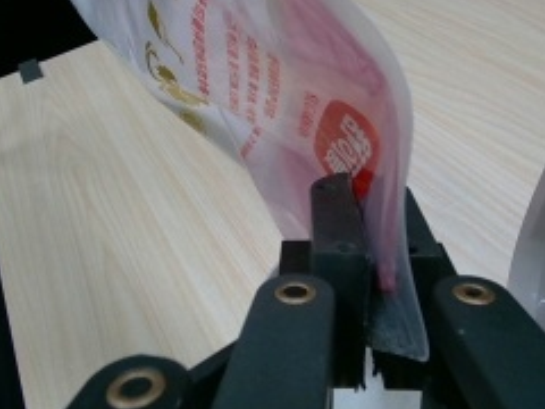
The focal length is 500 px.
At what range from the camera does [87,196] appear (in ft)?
1.272

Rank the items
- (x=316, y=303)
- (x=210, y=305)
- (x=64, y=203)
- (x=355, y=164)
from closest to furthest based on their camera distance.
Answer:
(x=316, y=303) → (x=355, y=164) → (x=210, y=305) → (x=64, y=203)

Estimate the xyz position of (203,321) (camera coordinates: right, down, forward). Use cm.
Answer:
(-3.9, 6.8, 29.4)

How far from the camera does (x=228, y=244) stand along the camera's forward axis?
0.329 metres

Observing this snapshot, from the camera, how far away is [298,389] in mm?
54

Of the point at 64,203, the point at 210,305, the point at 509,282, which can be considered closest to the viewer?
the point at 509,282

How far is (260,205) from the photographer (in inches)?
13.69

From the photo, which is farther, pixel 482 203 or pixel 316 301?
pixel 482 203

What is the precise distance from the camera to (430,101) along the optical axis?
0.388m

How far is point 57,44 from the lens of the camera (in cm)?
112.3

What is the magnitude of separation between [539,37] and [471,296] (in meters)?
0.440

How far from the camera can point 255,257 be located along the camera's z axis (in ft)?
1.040

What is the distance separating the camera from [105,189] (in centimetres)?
38.9

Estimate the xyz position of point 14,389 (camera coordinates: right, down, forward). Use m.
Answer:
(-0.188, 0.135, 0.383)

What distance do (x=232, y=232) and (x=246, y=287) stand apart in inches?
1.80

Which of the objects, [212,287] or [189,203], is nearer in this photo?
[212,287]

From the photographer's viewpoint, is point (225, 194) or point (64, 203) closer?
point (225, 194)

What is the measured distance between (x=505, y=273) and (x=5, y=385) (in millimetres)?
359

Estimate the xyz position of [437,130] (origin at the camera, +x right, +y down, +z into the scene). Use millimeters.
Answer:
(125, -56, 364)

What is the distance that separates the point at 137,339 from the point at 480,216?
0.724ft

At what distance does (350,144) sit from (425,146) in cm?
25.9

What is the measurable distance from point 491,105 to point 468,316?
353 mm

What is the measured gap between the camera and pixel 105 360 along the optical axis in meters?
0.290
